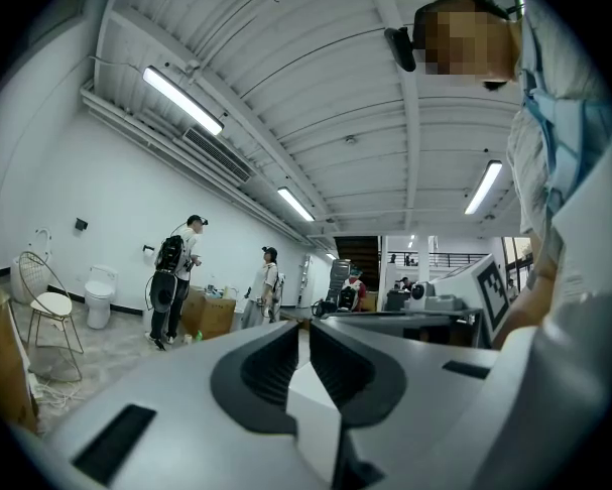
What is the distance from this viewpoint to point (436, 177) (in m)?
1.838

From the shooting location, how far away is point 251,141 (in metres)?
1.888

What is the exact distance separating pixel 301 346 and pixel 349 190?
2.984 m

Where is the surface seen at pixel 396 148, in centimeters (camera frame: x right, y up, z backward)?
(117.1, 124.4, -161.7)

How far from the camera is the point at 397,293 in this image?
10.422 feet

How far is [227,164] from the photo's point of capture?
2.110m

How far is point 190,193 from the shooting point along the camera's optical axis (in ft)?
7.278

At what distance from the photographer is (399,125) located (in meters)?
1.311

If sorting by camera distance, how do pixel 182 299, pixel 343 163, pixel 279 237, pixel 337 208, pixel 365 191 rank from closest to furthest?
pixel 182 299, pixel 343 163, pixel 365 191, pixel 337 208, pixel 279 237

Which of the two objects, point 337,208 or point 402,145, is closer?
point 402,145

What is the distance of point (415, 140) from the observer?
127.6 centimetres

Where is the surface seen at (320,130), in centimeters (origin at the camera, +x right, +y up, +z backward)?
(18.1, 141.5, -162.7)

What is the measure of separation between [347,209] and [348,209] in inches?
0.89

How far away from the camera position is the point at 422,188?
213.1cm

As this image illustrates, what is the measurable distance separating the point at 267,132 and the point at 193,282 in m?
2.719

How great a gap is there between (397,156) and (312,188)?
149.2cm

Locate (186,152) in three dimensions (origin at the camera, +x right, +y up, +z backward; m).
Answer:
(-1.800, 1.416, -1.728)

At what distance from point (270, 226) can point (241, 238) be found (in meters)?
0.986

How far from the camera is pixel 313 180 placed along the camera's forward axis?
261.1cm

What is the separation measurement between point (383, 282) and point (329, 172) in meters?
2.903

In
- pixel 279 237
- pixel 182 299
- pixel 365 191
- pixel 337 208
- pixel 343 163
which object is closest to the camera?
pixel 182 299

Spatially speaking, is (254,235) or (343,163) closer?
(343,163)
